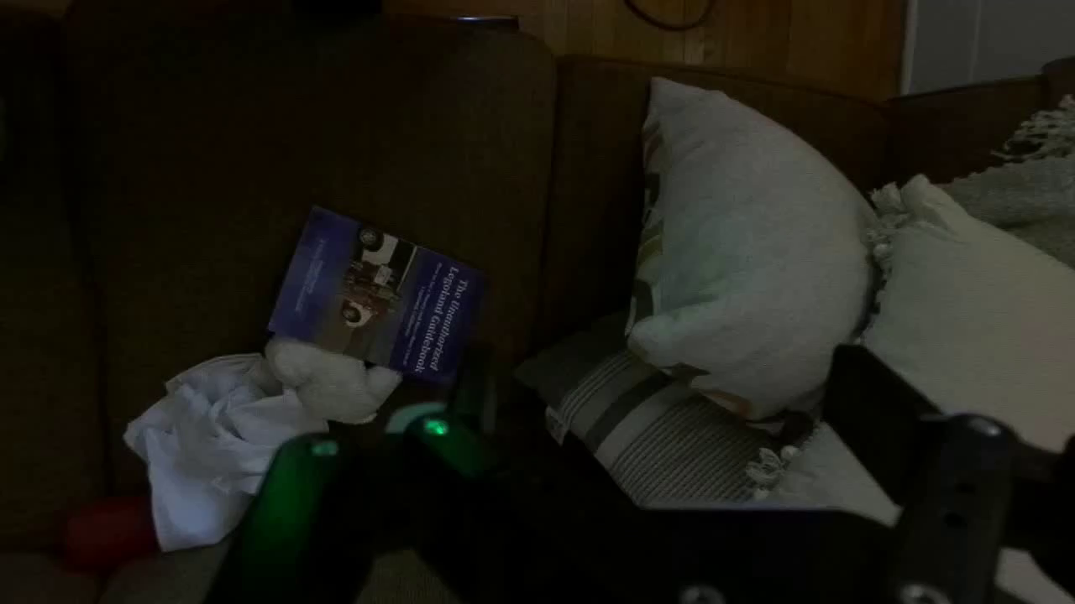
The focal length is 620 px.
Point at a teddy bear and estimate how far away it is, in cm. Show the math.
Location: (332, 381)
Edge pixels: (269, 366), (383, 402)
Span in the image = sqrt((383 - 269)**2 + (402 - 366)**2) = 120 px
Real span ~ 13.3 cm
Distance from the camera = focal length * real span / span in the image = 620 * 13.3 / 120 = 68.7 cm
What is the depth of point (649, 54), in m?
1.303
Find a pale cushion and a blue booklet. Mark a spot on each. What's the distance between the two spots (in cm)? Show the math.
Pale cushion: pixel (756, 268), depth ~ 60.9 cm
Blue booklet: pixel (378, 294), depth ~ 74.7 cm
Gap across the image ~ 41.0 cm
Depth gap = 74.7 - 60.9 = 13.8 cm
Distance = sqrt(gap across the image**2 + depth gap**2) = sqrt(41.0**2 + 13.8**2) = 43.3 cm
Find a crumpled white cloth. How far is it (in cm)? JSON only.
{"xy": [222, 445], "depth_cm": 68.7}
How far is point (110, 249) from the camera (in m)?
0.683
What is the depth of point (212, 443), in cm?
69.1
